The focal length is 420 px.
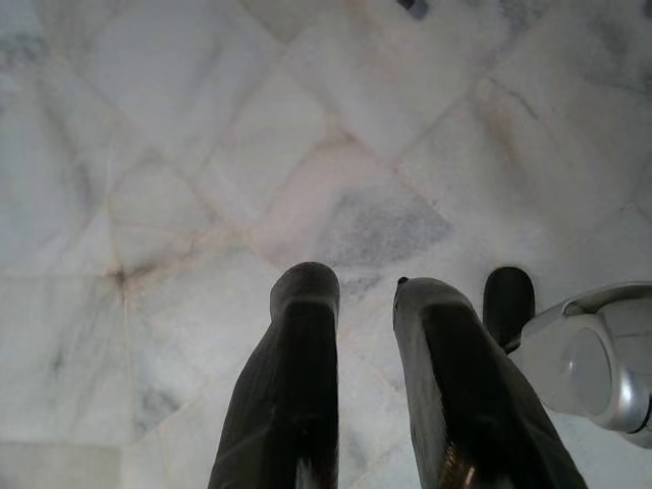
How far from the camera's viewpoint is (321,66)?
68.5cm

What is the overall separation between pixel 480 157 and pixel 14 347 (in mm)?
944

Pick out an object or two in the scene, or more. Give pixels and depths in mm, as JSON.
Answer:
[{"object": "tile floor", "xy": [205, 153], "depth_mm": 729}]

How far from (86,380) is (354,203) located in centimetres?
60.7

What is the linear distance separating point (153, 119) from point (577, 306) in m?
0.742

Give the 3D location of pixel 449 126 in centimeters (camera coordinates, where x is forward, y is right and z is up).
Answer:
(64.1, 18.6, 18.0)

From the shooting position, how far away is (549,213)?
61.0cm

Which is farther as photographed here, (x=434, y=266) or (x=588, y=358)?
(x=434, y=266)

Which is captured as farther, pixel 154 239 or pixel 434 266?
pixel 154 239

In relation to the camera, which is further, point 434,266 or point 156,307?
point 156,307

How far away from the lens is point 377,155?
66.2 cm

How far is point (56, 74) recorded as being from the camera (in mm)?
847

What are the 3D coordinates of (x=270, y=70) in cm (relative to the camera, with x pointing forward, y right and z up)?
(70.6, -10.2, 29.4)

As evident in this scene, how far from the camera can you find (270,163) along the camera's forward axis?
69.9 cm

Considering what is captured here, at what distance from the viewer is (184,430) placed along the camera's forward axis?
0.725m

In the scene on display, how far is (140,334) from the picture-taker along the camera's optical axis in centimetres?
74.8

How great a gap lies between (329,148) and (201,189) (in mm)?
239

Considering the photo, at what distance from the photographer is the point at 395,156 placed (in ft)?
2.153
